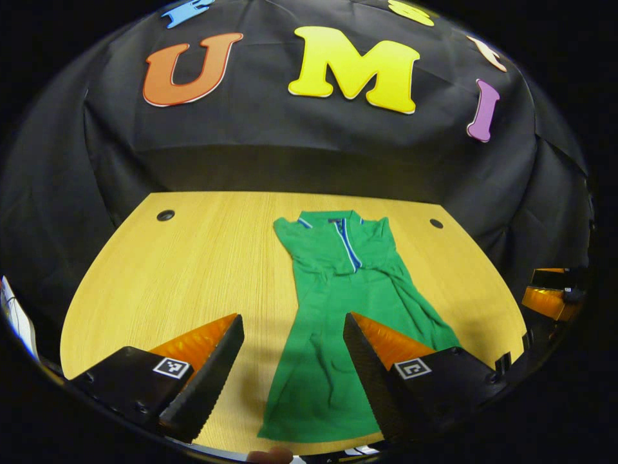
foreground pick, pixel column 293, row 194 vs pixel column 131, row 265 ... pixel column 131, row 265
distant one of pixel column 347, row 101, pixel column 362, row 145 ... pixel column 362, row 145
pixel column 449, row 168 / pixel column 362, row 145 distance ... 12.9in
nearer item, pixel column 379, row 252 vs pixel column 449, row 168 ... pixel column 379, row 252
